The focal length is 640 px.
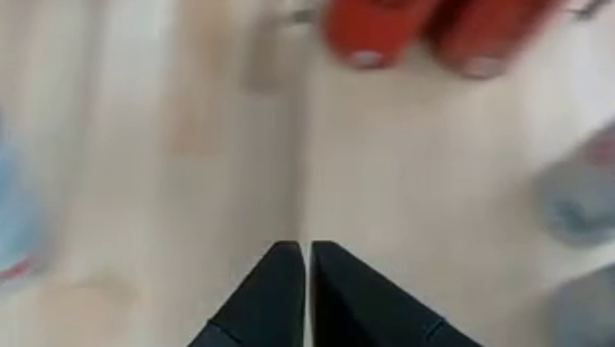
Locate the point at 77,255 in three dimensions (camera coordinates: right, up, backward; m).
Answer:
(-0.140, -0.050, -0.380)

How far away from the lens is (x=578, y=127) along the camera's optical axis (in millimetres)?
431

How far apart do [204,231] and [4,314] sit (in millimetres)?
126

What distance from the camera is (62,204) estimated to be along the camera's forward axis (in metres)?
0.390

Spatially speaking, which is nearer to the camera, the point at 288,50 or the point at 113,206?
the point at 113,206

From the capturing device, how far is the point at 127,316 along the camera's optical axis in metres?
0.373

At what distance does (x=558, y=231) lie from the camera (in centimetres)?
39.0

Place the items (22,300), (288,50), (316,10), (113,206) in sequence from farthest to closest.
(288,50)
(316,10)
(113,206)
(22,300)

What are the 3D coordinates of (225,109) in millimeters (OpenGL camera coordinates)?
(-57, 44, -437)

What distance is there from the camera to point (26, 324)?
0.359 metres

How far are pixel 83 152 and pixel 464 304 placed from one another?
251 mm

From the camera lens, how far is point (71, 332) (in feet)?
1.191

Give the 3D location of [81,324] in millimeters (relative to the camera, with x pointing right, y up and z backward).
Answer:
(-132, -88, -366)

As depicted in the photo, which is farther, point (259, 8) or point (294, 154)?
point (259, 8)

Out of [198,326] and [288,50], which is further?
[288,50]

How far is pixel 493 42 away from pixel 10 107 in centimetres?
30.6

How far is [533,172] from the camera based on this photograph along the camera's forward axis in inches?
16.17

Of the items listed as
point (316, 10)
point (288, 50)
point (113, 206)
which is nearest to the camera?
point (113, 206)

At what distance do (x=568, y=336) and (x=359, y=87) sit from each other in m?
0.185

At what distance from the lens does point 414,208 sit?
38.6 centimetres

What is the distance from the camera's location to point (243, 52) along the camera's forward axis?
45.7 centimetres

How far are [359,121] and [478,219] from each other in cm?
9.2

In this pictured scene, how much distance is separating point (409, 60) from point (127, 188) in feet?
0.656
